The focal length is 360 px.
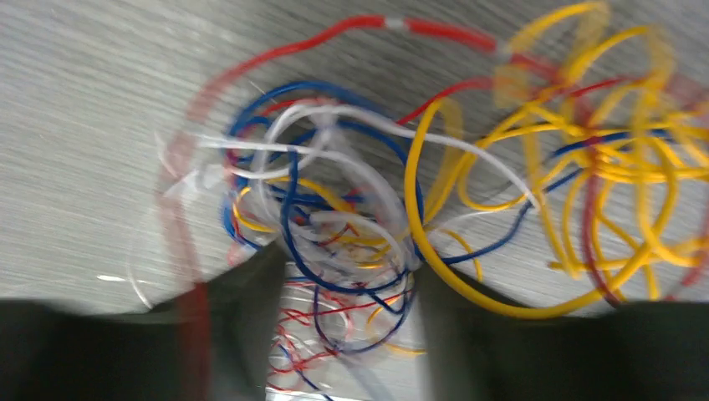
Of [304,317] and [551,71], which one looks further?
[304,317]

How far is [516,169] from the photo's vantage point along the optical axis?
0.13 m

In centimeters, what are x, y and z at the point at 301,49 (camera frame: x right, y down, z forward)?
(-1.5, -4.1, 9.8)

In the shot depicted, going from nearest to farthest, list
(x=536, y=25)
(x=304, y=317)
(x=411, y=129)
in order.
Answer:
1. (x=536, y=25)
2. (x=411, y=129)
3. (x=304, y=317)

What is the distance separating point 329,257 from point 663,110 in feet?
0.40

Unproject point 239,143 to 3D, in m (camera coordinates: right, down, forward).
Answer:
(-0.039, -0.020, 0.121)

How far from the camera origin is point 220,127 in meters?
0.12

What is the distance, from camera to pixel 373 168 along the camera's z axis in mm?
127

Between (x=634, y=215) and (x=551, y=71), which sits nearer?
(x=551, y=71)

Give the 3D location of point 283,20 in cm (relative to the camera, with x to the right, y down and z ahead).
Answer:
(-1.9, -4.7, 9.2)

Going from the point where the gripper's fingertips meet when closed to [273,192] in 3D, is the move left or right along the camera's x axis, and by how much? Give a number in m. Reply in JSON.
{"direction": "left", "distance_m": 0.027}

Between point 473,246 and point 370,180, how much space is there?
0.217ft

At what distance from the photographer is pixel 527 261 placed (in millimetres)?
172

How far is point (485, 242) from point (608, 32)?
0.304ft

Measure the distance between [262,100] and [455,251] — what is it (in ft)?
0.35

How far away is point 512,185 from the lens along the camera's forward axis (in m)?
0.14

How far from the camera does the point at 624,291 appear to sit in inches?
7.57

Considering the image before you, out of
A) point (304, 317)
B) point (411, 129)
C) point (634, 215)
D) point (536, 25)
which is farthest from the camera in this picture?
point (304, 317)

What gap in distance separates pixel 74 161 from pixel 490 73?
145mm

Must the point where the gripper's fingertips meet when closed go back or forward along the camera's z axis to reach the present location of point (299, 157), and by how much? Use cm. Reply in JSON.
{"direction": "back", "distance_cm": 2.9}

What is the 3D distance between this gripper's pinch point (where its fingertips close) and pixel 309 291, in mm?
45

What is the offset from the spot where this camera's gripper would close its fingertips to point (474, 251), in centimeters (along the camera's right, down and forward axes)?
(5.8, 0.6, 1.7)

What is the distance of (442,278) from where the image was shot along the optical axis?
0.317 feet

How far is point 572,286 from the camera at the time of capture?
0.622 feet

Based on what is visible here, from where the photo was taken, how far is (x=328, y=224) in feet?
0.45

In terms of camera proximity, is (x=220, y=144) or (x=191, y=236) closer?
(x=220, y=144)

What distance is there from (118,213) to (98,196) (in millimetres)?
11
